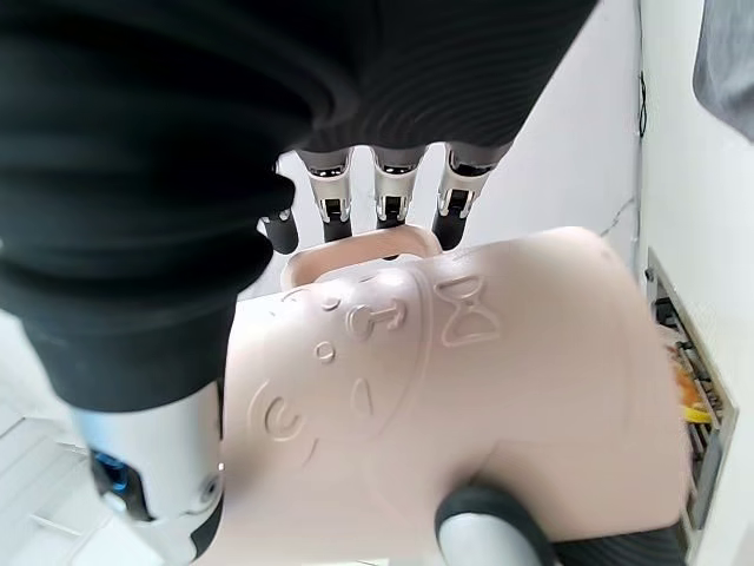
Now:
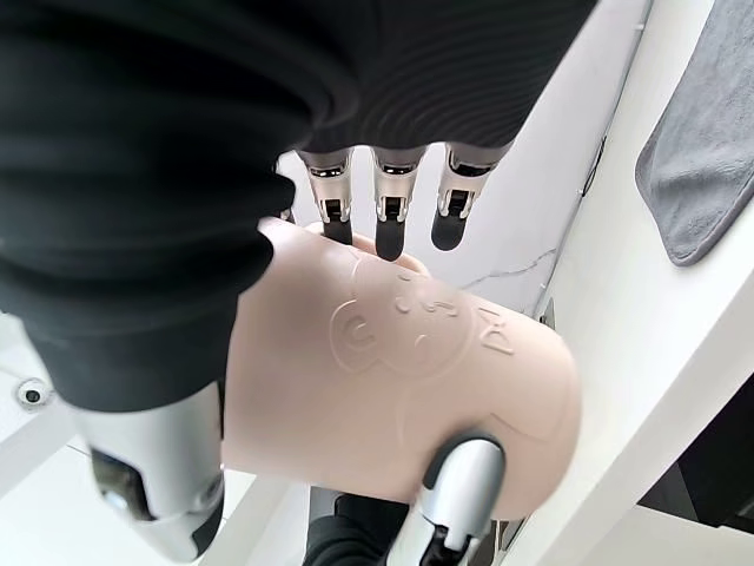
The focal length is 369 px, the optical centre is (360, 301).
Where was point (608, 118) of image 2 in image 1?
[637, 53]
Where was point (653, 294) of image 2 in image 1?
out of view
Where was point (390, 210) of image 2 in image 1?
on the gripper
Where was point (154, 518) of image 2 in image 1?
on the gripper
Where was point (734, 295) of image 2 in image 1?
out of view
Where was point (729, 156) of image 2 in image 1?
out of view
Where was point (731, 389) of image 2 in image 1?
out of view
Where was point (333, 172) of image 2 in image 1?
on the gripper
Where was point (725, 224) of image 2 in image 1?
out of view
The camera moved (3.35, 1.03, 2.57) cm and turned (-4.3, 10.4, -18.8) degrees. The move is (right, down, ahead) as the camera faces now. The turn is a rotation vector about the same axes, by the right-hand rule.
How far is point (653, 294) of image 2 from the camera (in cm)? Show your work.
Same point in image 1: out of view, so can't triangulate
Depth by eye ≈ 34.6 cm
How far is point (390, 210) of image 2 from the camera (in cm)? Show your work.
Same point in image 1: it moves with the camera, so can't triangulate
Depth by eye ≈ 15.9 cm
